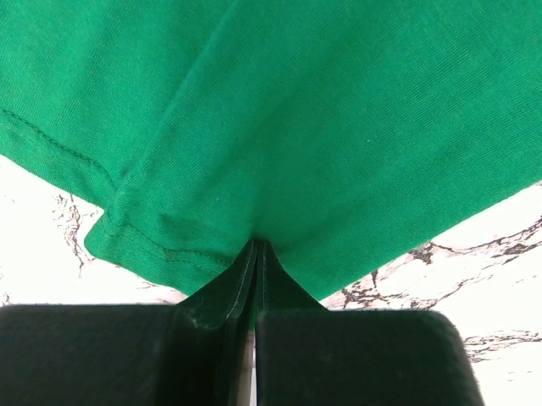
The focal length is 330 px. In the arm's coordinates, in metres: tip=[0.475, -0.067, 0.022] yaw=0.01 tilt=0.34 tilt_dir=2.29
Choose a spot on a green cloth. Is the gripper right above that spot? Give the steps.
Green cloth: pixel (337, 130)
Spot straight below the gripper: (259, 248)
Error right in the picture ≈ 0.029 m
Error up in the picture ≈ 0.061 m
Picture right, in the arm's axes = (cos(yaw), sin(yaw)) = (cos(0.01), sin(0.01)) = (1.000, 0.010)
Picture up, in the arm's axes = (-sin(yaw), cos(yaw)) = (-0.010, 1.000)
Move = error right × picture right + error up × picture up = 0.029 × (1.000, 0.010) + 0.061 × (-0.010, 1.000) = (0.028, 0.061) m
Goal = tip + move = (0.475, -0.067) + (0.028, 0.061) = (0.503, -0.006) m
Distance to move = √(0.028² + 0.061²) = 0.067 m
Lined up (within 0.02 m)? 0.067 ≥ 0.02, so no
